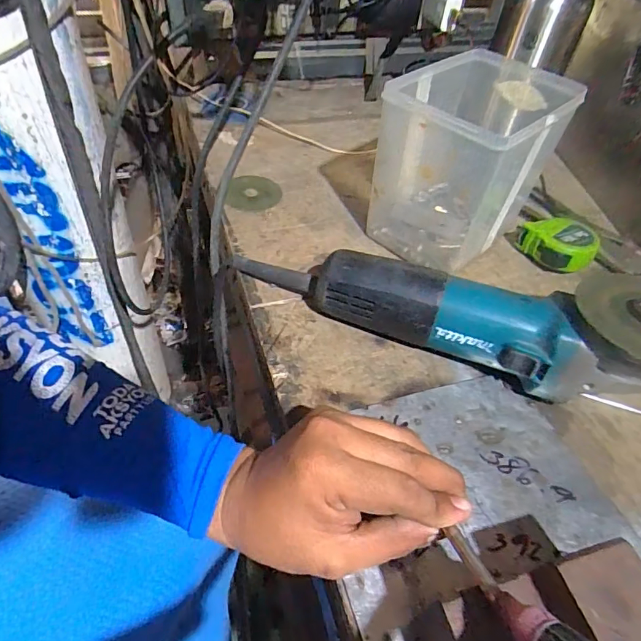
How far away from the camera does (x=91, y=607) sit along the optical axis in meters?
0.38

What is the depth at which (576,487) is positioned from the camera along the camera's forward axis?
31.8 centimetres

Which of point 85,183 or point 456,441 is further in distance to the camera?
point 85,183

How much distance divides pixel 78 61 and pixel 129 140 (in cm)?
26.6

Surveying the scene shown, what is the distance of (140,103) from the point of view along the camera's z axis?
2.525ft

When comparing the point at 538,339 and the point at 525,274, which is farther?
the point at 525,274

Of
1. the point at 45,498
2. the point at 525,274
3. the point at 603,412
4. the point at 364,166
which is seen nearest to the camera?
the point at 603,412

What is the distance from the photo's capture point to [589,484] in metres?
0.32

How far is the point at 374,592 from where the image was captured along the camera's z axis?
269 millimetres

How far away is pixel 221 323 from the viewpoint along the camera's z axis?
1.815 ft

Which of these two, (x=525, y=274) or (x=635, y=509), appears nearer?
(x=635, y=509)

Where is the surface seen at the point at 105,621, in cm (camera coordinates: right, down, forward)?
(-18.2, 25.4, 38.4)

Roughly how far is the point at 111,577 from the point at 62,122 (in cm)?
53.7

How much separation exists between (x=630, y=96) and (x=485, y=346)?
1.264 feet

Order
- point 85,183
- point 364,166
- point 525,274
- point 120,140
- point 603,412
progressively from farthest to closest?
point 120,140
point 85,183
point 364,166
point 525,274
point 603,412

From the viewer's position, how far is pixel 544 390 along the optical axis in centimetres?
34.5

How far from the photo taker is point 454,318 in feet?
1.15

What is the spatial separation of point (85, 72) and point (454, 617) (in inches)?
31.25

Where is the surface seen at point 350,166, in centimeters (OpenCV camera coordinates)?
(3.9, -19.9, 58.8)

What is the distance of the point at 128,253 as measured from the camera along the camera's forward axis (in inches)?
34.79

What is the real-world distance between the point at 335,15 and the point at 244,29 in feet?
0.41

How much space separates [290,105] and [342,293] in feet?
1.49

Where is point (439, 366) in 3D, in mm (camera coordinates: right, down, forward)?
(102, 39, 387)
